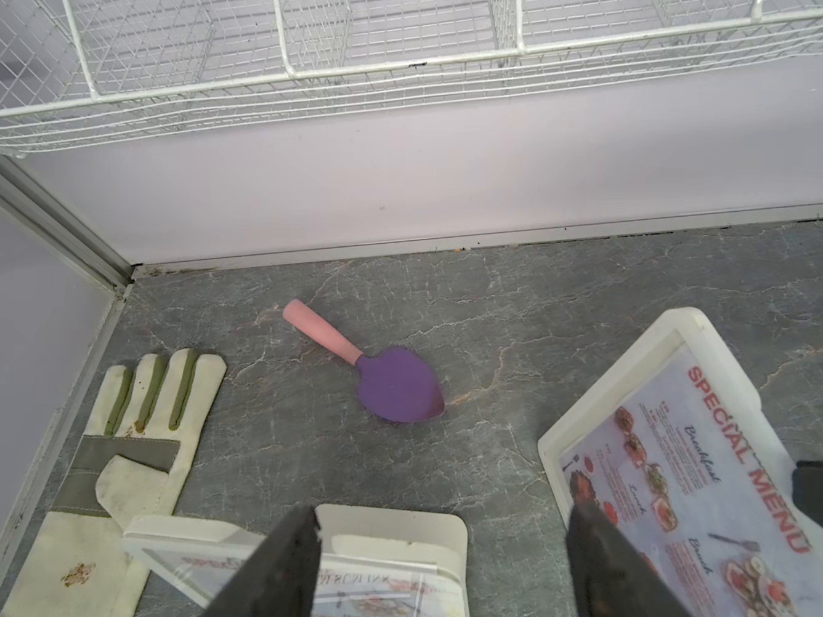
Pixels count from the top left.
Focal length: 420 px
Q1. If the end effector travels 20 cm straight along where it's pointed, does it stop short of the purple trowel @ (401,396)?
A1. Yep.

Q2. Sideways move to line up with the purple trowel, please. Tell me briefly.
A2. Roughly 3.3 cm left for the purple trowel.

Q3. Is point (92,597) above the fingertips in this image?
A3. Nope.

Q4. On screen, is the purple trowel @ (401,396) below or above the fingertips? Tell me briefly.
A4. In the 2D image, the purple trowel @ (401,396) is above the fingertips.

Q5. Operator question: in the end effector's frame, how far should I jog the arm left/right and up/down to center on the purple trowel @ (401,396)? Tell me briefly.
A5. Shift 3.3 cm left and 19.7 cm down.

